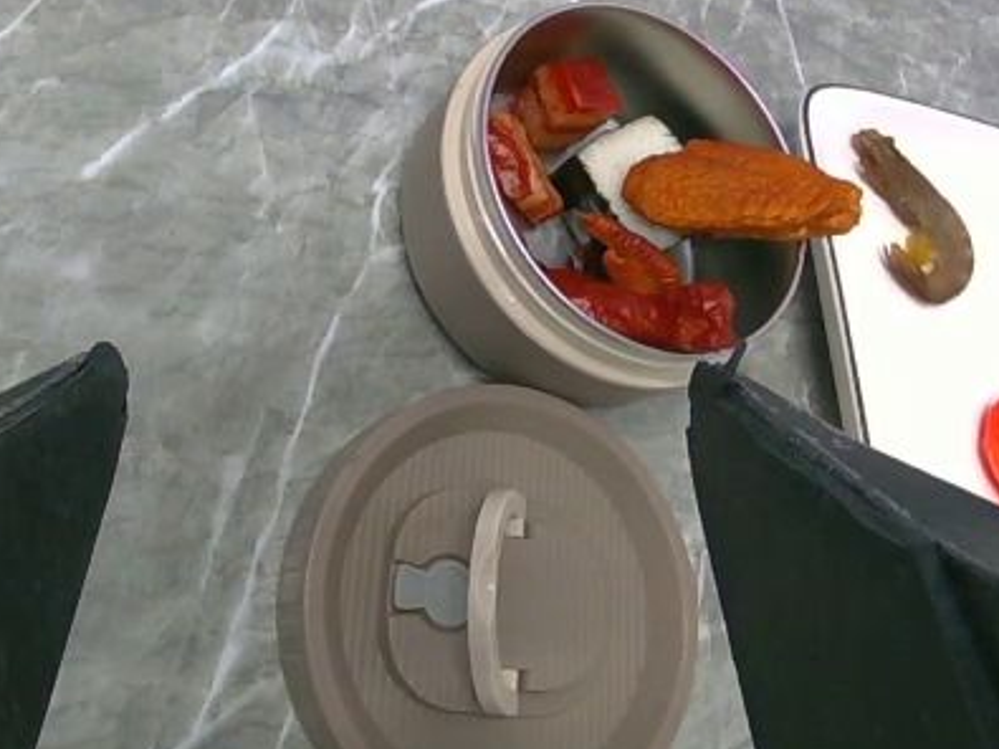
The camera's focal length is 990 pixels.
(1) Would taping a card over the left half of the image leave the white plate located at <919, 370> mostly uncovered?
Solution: yes
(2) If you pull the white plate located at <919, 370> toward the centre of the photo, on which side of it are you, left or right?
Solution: left
